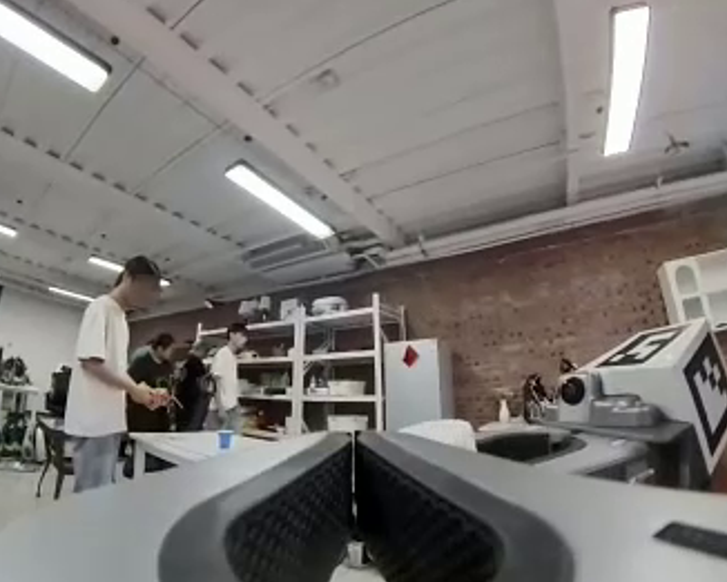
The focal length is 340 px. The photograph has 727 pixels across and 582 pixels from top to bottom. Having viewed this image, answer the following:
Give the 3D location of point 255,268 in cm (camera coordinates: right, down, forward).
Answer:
(-157.3, -31.2, 472.6)

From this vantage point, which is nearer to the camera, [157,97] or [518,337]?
[157,97]

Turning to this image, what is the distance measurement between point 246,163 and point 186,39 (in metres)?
0.955

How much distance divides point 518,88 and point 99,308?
9.652 feet

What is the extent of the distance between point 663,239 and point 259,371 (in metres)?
5.255

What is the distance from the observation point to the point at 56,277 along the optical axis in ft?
16.062

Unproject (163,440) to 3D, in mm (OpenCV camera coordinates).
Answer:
(-1078, 839, 1610)

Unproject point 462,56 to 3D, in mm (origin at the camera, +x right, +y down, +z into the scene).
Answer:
(653, -1491, 1817)

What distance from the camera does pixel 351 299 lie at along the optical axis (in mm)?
4510

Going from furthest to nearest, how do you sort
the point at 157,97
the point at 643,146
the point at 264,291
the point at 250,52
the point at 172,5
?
1. the point at 264,291
2. the point at 643,146
3. the point at 157,97
4. the point at 250,52
5. the point at 172,5

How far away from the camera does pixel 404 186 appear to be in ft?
10.598

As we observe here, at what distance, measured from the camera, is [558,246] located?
3333mm

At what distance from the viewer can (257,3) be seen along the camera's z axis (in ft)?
4.699

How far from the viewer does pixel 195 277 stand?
5.428 m

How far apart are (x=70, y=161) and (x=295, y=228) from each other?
102.69 inches

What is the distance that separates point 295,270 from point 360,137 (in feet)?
8.487

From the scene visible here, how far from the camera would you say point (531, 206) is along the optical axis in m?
3.549

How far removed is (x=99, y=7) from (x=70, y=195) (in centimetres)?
281.5

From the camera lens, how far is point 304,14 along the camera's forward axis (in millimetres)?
1525

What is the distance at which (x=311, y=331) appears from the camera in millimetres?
4268

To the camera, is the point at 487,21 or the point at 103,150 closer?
the point at 487,21

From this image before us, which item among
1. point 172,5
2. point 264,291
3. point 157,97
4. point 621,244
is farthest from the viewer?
point 264,291

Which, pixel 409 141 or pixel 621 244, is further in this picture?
pixel 621 244
